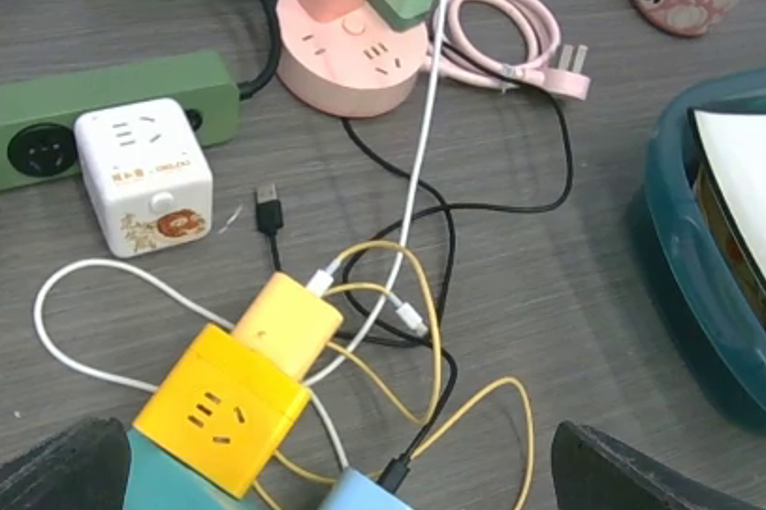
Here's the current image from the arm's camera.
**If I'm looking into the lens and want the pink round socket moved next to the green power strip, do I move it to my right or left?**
right

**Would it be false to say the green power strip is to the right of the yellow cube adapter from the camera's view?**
yes

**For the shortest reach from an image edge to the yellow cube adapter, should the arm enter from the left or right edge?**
left

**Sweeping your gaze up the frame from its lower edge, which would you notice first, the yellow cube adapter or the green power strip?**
the yellow cube adapter

